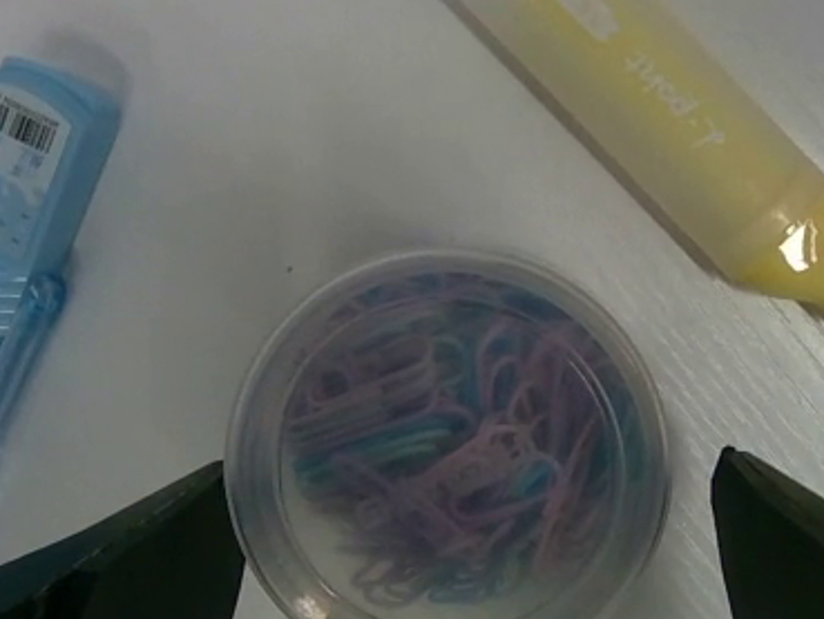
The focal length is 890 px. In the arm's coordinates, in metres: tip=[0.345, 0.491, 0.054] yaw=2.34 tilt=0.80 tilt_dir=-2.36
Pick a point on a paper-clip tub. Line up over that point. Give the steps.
Paper-clip tub: pixel (447, 459)
Going straight down, the gripper lands at: (480, 473)
Error right in the picture ≈ -0.004 m
Error up in the picture ≈ 0.006 m
Picture right, in the arm's axes = (cos(yaw), sin(yaw)) = (cos(2.34), sin(2.34)) = (-0.696, 0.718)
Picture up, in the arm's axes = (-sin(yaw), cos(yaw)) = (-0.718, -0.696)
Move = error right × picture right + error up × picture up = -0.004 × (-0.696, 0.718) + 0.006 × (-0.718, -0.696) = (-0.002, -0.007) m
New position = tip + move = (0.345, 0.491) + (-0.002, -0.007) = (0.343, 0.484) m
Distance to move = √((-0.002)² + (-0.007)²) = 0.007 m
Lined up already (within 0.02 m)? 0.007 < 0.02, so yes
